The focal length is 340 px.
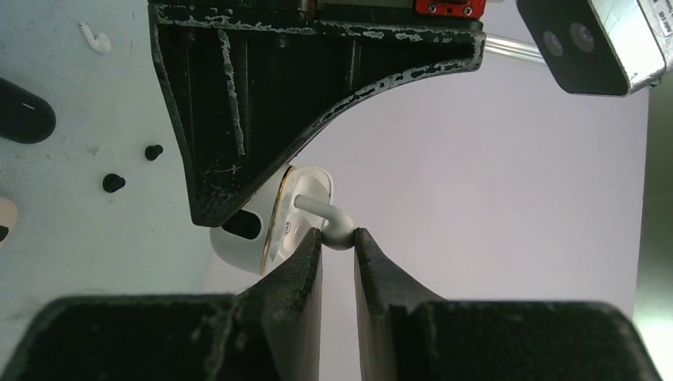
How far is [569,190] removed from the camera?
2.590ft

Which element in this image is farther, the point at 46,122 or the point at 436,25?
the point at 46,122

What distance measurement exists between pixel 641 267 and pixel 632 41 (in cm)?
92.2

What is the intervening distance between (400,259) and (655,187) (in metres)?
0.626

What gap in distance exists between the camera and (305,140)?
12.0 cm

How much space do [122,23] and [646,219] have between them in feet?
3.474

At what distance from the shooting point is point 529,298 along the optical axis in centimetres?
75.0

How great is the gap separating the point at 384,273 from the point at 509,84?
90.0 cm

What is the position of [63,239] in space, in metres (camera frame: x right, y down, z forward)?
(-0.282, 0.049, 0.345)

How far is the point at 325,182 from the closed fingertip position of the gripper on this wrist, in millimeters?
28

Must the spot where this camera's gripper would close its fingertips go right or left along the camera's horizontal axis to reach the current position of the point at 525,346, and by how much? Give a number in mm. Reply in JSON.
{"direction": "right", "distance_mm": 18}

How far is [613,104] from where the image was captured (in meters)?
0.823

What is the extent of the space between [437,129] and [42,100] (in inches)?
28.93

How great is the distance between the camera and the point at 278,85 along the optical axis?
4.49 inches

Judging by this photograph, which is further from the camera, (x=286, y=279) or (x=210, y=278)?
(x=210, y=278)

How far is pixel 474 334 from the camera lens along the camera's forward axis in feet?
0.104

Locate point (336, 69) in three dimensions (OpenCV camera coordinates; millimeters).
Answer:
(-1, -38, 107)

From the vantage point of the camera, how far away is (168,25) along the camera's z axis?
105 millimetres

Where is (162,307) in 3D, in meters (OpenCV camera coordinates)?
(-0.018, 0.012, 0.034)

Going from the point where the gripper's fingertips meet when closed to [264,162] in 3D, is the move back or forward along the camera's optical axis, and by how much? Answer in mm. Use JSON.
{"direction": "back", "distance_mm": 23}

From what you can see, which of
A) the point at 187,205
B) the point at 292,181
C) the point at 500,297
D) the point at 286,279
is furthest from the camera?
the point at 500,297

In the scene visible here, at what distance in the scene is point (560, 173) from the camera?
0.796m

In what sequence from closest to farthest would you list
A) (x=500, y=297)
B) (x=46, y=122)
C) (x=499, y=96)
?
(x=46, y=122)
(x=500, y=297)
(x=499, y=96)

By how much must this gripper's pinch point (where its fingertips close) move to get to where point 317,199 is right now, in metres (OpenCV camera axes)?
(-0.009, -0.014, 0.010)

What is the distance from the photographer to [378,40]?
97 mm

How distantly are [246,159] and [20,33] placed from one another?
272 mm

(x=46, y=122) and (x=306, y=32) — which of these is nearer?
(x=306, y=32)
